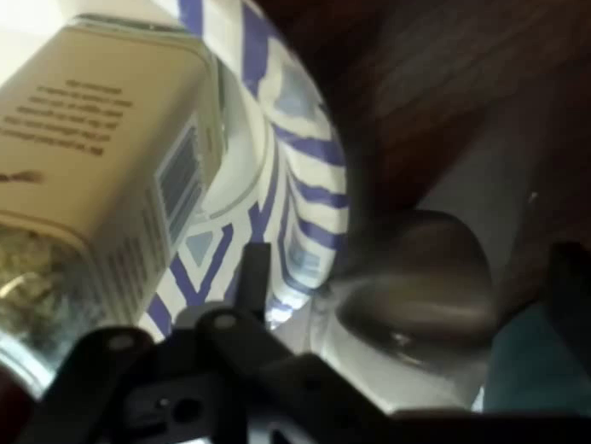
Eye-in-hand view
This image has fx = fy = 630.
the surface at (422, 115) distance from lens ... 16 centimetres
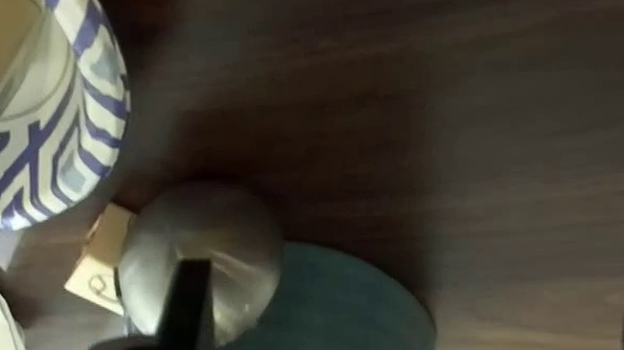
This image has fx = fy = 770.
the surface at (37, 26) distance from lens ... 23 centimetres
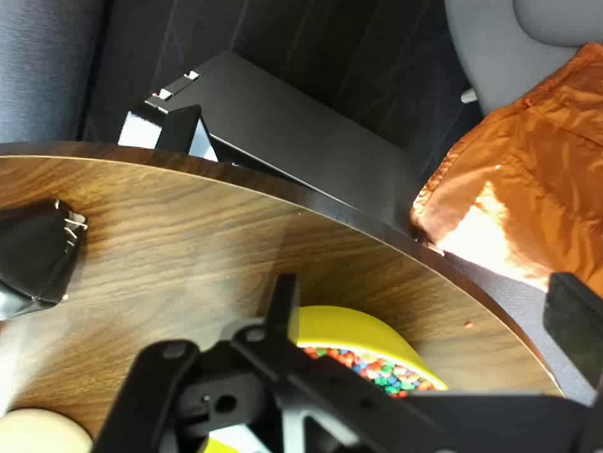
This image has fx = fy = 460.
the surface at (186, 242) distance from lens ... 27 centimetres
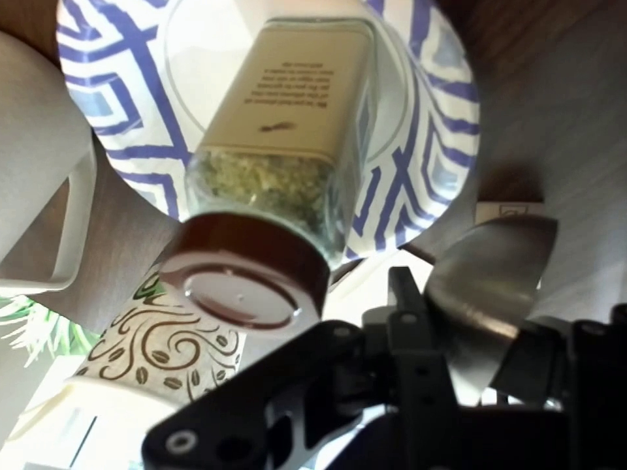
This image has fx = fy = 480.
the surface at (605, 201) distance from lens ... 21 centimetres
